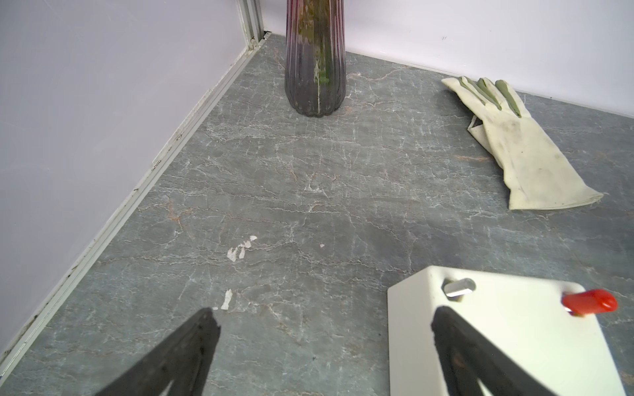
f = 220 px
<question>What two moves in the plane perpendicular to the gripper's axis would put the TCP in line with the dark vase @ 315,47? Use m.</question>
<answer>Left: 0.005 m and up: 0.120 m.</answer>
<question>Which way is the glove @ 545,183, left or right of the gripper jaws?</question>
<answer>Right.</answer>
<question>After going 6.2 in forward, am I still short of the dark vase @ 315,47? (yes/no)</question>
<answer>Yes.</answer>
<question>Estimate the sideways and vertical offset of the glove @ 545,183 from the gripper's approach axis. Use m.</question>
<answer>Right: 0.322 m and down: 0.041 m.</answer>
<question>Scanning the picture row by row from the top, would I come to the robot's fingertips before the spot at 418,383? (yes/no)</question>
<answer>Yes.</answer>
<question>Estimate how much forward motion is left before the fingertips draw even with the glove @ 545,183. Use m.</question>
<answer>0.228 m.</answer>
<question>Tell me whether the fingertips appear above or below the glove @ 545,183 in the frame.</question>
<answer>Below.</answer>
